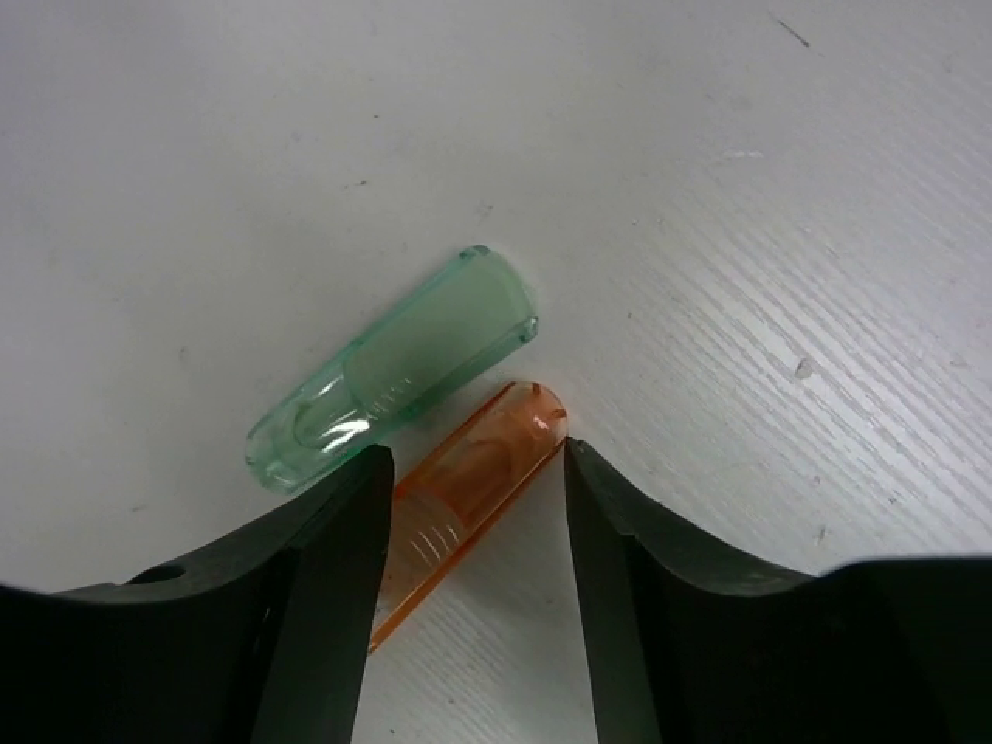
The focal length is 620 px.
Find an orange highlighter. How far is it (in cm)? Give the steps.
Pixel: (464, 493)
Edges: (408, 474), (478, 537)
Size in pixels = √((478 - 408)² + (537 - 474)²) = 94 px
Physical size ≈ 2.3 cm
Depth = focal length · physical size / size in pixels = 620 · 2.3 / 94 = 15.2 cm
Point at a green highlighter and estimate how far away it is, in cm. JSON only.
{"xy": [394, 369], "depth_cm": 14.6}
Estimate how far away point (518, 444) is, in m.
0.145
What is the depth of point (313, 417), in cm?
15.1
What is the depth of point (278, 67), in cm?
16.0
